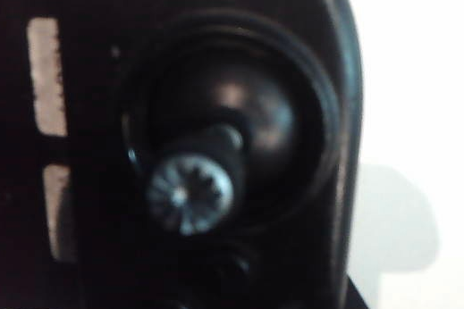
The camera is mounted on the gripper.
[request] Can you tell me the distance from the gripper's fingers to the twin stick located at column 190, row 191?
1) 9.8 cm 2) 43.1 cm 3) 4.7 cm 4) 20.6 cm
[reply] 3)
